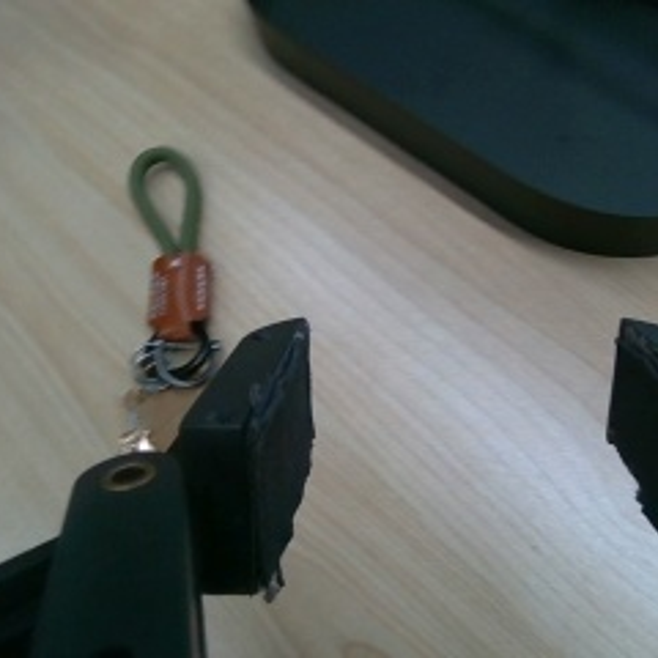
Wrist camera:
> Suppose a fan blew on the small orange-brown tag at (182, 272) from the side that faces the centre of the picture. Which way would it get pushed, right or left?
left
> To push the keychain off the farther of the photo's left and right edges, which side of it do I poke, left or right?
left
> Which side of the keychain do I nudge, right or left, so it ends up closer to the middle of the image?
left
